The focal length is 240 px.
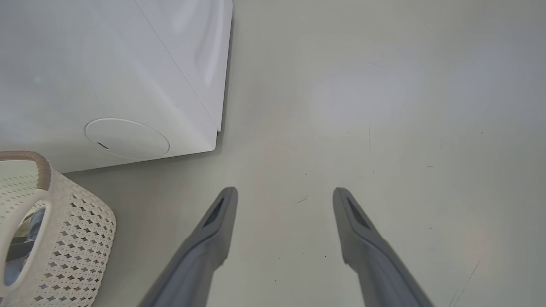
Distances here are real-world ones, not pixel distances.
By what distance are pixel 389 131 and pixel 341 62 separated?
0.536 feet

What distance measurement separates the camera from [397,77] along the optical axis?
0.391 m

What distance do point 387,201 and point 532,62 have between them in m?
0.326

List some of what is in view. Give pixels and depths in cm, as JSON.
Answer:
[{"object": "washing machine", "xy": [109, 52], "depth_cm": 21.5}]

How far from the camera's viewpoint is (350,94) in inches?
15.54

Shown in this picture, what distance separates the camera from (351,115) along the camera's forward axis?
14.75 inches

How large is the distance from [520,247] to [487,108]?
0.617 ft

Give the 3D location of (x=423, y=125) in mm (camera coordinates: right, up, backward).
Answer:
(211, 39, -340)

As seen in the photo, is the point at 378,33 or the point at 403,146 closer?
the point at 403,146

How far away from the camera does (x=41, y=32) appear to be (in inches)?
7.64

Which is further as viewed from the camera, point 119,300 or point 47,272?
point 119,300

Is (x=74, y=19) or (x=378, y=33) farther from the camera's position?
(x=378, y=33)

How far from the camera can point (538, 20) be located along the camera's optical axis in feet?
1.262

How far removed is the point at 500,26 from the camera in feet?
1.300

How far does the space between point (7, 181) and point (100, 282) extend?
21.7 cm

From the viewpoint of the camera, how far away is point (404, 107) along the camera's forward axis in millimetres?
361

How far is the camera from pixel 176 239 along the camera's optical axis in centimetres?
33.9

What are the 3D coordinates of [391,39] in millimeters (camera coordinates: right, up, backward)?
(214, 207, -437)
